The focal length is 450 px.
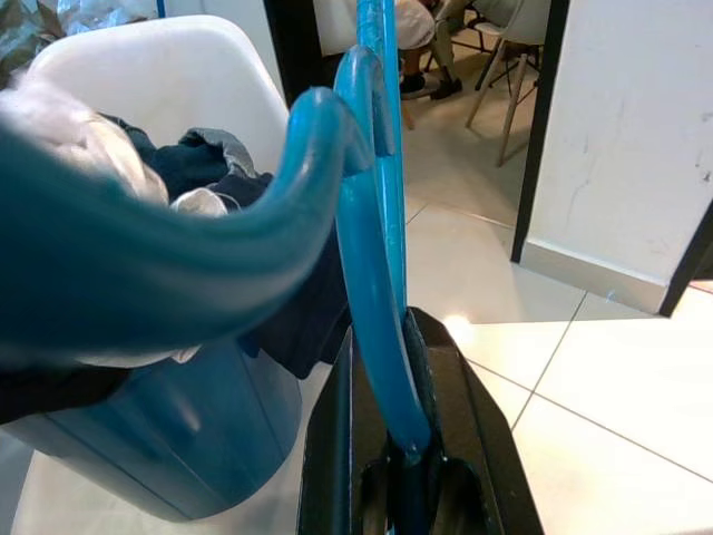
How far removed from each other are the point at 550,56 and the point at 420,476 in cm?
98.2

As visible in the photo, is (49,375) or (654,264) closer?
(49,375)

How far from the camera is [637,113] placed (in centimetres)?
83.8

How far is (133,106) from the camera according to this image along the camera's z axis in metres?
0.532

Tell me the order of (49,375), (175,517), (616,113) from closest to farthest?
(49,375) < (175,517) < (616,113)

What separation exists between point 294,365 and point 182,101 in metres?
0.345

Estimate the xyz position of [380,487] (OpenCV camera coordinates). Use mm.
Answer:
(4, 32, 64)

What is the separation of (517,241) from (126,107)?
2.941 ft

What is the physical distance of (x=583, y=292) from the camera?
3.510ft

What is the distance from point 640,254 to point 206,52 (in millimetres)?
923

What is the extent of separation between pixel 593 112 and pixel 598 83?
0.053 metres

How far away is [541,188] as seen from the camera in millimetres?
1006

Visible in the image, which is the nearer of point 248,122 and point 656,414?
point 248,122

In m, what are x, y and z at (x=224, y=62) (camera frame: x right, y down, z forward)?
(-0.149, -0.226, 0.515)

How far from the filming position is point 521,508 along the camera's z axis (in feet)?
0.200

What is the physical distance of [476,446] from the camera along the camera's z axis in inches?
2.61

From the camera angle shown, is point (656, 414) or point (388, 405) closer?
point (388, 405)

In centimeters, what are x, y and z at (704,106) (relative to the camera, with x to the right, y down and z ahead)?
(60.9, -26.9, 78.4)

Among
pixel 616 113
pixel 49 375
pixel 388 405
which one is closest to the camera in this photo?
pixel 388 405

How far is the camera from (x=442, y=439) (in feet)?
0.215

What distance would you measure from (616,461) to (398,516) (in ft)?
3.107

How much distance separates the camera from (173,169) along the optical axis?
409 mm

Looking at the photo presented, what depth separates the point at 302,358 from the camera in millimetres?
389
